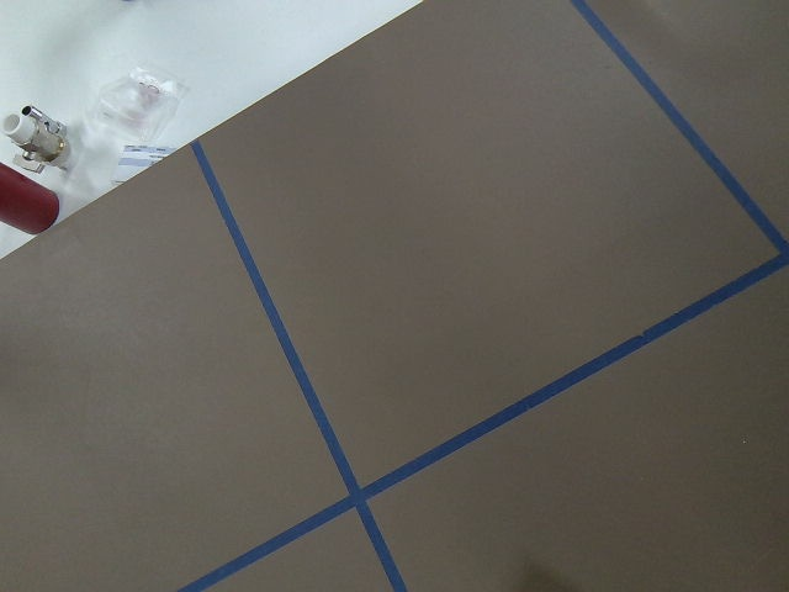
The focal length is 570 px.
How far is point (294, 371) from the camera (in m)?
0.520
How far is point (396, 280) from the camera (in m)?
0.520
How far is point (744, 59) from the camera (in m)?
0.502
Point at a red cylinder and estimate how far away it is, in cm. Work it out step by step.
Position in the image: (25, 204)
Edges: (10, 226), (33, 181)
Size in pixels = sqrt((33 - 10)**2 + (226 - 181)**2) = 51 px
Actual size ~ 6.1 cm
Distance = focal length * actual size / size in pixels = 570 * 6.1 / 51 = 68.2 cm
